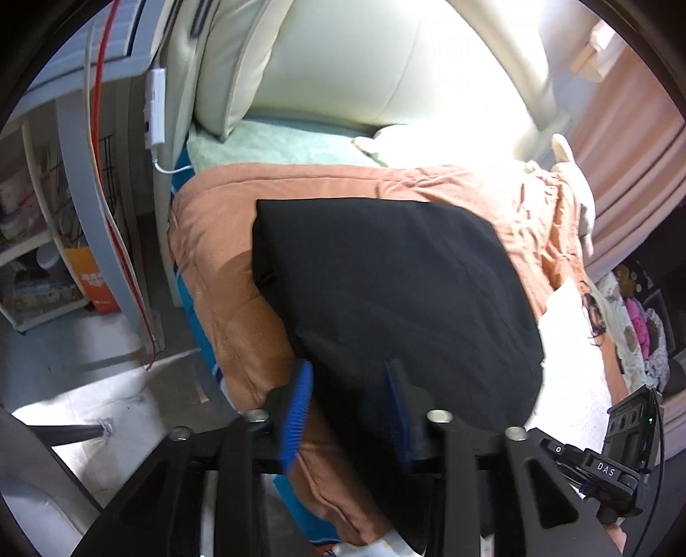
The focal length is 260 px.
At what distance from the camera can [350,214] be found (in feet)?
0.698

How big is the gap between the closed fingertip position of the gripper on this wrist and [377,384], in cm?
2.7

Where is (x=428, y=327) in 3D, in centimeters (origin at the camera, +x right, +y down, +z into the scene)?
(6.4, 2.3, 19.2)

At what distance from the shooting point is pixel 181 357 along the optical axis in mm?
535

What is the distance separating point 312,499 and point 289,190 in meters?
0.302

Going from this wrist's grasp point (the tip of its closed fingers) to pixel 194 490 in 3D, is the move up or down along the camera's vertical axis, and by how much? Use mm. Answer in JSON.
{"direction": "down", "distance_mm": 18}

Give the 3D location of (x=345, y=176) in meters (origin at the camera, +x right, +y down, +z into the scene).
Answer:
(0.001, -0.175, 0.356)

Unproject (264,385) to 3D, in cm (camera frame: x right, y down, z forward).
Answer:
(-5.7, 6.3, 17.4)

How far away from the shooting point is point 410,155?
1.534 ft

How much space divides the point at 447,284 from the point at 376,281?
0.091m

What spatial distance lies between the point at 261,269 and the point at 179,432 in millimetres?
135

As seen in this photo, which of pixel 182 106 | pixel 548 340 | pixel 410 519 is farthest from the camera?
pixel 548 340

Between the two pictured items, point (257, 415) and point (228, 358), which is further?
point (228, 358)

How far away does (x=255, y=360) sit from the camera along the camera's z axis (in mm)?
180

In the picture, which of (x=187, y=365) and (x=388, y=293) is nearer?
(x=388, y=293)

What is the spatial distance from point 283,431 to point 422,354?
4.92 inches

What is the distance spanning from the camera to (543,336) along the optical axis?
1.444ft

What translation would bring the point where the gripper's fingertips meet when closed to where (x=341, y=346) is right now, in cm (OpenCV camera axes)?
(-0.2, -0.6, 2.1)

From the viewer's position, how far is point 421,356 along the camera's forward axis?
17.1 centimetres

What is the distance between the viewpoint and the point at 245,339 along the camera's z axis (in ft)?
0.608

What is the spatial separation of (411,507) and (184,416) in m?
0.553

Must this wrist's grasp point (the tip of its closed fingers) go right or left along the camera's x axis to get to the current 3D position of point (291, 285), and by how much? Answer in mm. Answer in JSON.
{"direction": "left", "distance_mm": 31}

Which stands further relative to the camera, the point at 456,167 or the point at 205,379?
the point at 205,379

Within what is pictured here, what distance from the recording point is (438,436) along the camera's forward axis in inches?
2.58

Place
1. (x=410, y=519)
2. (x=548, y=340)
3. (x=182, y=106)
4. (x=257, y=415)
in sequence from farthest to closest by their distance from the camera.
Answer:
(x=548, y=340), (x=182, y=106), (x=410, y=519), (x=257, y=415)

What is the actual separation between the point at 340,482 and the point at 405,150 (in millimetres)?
546

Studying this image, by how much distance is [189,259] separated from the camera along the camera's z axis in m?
0.219
